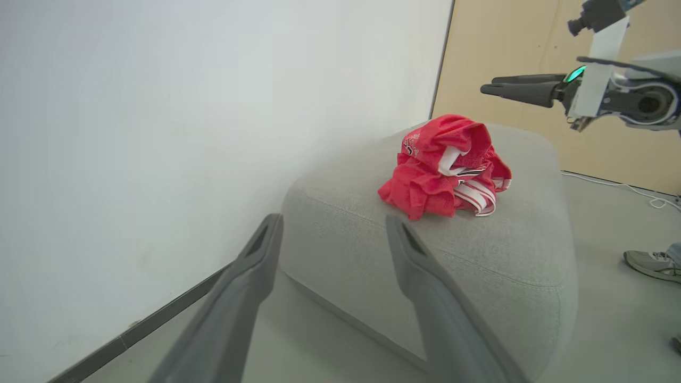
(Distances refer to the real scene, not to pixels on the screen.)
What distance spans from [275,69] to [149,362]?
27.15 inches

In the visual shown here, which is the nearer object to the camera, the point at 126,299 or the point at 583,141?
the point at 126,299

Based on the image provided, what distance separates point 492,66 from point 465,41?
22.7cm

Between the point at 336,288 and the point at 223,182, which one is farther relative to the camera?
the point at 223,182

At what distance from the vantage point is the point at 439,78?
69.26 inches

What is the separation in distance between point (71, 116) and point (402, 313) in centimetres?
58.5

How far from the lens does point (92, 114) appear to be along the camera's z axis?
0.378m

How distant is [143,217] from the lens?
48.5cm

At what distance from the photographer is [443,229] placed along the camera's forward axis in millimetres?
398

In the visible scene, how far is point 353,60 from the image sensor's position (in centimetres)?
89.1

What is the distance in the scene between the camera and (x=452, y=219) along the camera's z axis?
407 mm

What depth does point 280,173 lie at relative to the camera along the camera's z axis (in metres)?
0.763

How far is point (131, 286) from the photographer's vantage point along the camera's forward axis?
500mm

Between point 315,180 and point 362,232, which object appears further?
point 315,180

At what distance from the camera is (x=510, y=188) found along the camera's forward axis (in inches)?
19.67

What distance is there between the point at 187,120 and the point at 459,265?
54.1cm

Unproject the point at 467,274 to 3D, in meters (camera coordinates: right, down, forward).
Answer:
(0.177, 0.128, 0.359)

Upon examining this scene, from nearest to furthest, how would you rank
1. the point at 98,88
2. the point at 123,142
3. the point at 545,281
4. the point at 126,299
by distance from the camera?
the point at 545,281 < the point at 98,88 < the point at 123,142 < the point at 126,299

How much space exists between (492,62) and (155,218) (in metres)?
1.847

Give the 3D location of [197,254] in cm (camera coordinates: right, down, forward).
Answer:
(-34.1, 17.0, 60.9)

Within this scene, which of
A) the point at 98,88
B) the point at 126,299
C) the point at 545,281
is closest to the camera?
the point at 545,281

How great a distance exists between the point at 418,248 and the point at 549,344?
1.310ft

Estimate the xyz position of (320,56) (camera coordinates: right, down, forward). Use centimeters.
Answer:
(-5.9, -36.4, 74.6)
